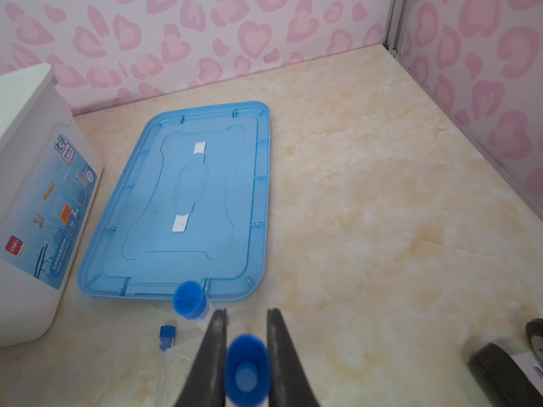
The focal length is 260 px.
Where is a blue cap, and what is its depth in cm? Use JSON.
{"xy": [189, 299], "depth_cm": 13.3}
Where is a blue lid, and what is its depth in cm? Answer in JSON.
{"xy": [181, 228], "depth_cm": 35.2}
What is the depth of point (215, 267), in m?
0.31
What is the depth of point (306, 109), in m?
0.46
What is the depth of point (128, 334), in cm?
28.8
